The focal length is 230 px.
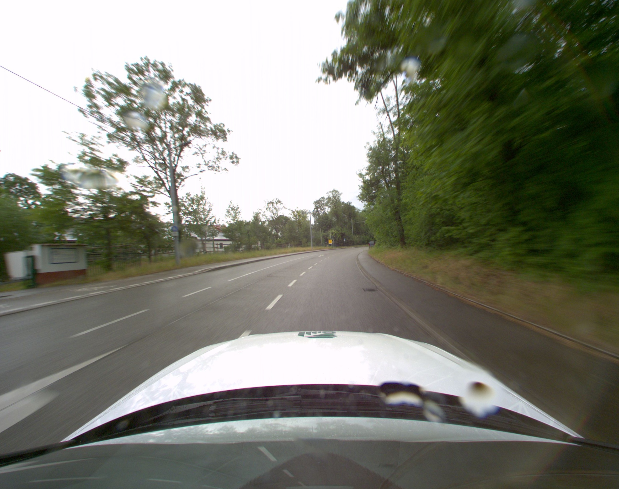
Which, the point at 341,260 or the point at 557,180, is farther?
the point at 341,260

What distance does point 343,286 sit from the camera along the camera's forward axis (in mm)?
8238

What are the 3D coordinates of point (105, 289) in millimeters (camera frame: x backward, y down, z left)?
(-8304, 1641, 7462)

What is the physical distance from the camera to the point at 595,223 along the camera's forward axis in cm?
332

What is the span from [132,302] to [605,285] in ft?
31.6

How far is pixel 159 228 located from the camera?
17496mm

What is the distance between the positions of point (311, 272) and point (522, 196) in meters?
8.92

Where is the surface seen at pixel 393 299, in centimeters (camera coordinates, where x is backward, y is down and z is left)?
(-598, 144, -205)

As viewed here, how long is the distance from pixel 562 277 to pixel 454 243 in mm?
5706

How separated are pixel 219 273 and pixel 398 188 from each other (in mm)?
12689

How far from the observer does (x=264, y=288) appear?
26.7 ft

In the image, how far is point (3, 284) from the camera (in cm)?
1277

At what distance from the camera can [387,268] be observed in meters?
11.7

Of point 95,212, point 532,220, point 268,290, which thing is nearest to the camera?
point 532,220

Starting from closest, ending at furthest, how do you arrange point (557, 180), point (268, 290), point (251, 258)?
point (557, 180), point (268, 290), point (251, 258)

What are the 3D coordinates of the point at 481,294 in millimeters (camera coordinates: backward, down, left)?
(-4979, 1088, -3608)

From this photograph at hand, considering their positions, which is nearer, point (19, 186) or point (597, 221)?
point (597, 221)

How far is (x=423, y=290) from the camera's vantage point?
6381 millimetres

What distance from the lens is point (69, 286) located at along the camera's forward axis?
9831 mm

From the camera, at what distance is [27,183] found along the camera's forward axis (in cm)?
3353

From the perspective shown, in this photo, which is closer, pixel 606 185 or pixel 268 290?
pixel 606 185

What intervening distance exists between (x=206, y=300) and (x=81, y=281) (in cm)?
993

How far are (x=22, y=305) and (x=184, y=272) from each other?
713 cm
